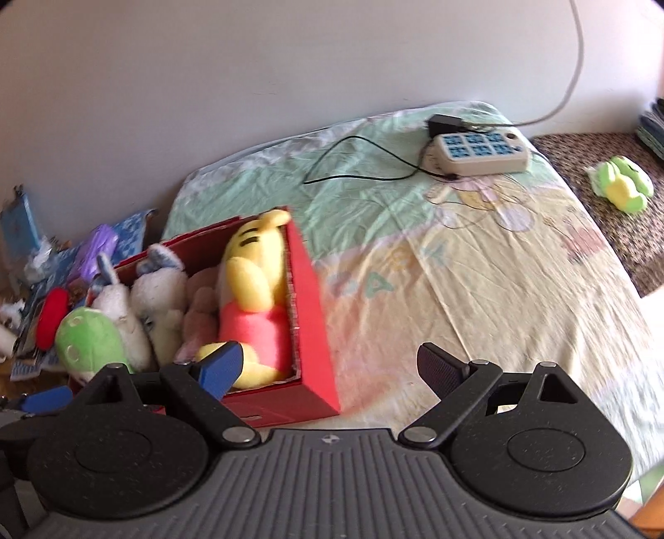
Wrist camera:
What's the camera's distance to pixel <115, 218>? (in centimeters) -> That's 76.4 centimeters.
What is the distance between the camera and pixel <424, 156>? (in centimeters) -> Around 52.9 centimeters.
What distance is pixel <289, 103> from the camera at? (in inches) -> Around 24.0 inches.
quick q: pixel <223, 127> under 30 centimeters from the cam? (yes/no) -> No
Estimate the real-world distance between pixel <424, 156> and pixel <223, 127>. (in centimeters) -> roughly 44.7 centimeters
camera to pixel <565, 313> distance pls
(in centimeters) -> The camera is 30.1 centimeters from pixel <565, 313>.
